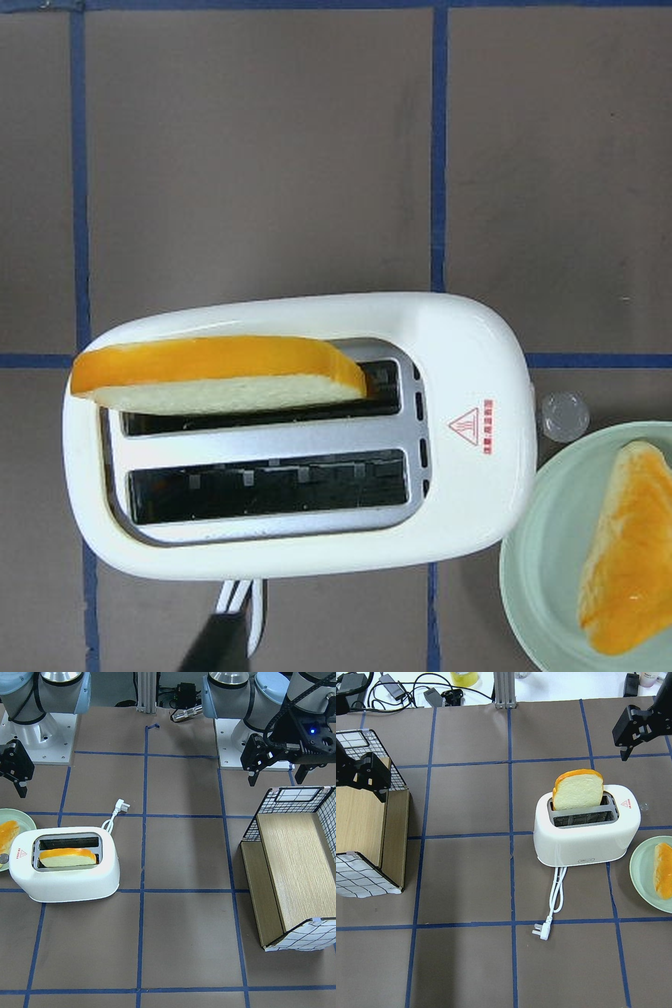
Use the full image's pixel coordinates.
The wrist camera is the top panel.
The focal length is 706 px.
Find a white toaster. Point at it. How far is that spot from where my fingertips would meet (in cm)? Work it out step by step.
Where the fingertips would meet: pixel (460, 627), depth ≈ 16.0 cm
White toaster: pixel (467, 516), depth ≈ 32.6 cm
Ahead = object depth − fingertip depth = 32.6 − 16.0 = 16.6 cm
Right of the fingertips ≈ 1.5 cm
Down from the fingertips ≈ 1.2 cm
Straight-line distance = √(ahead² + right² + down²) = √(16.6² + 1.5² + 1.2²) = 16.7 cm
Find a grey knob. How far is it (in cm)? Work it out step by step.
Position in the image: (565, 413)
Edges: (564, 393), (564, 443)
Size in pixels = 443 − 393 = 50 px
Real size ≈ 2.4 cm
Depth = focal length × real size / size in pixels = 706 × 2.4 / 50 = 33.9 cm
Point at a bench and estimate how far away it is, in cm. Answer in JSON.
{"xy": [266, 153], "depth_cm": 47.8}
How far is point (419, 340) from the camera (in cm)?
32.3
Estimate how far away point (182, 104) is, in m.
0.476
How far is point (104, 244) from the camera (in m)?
0.484
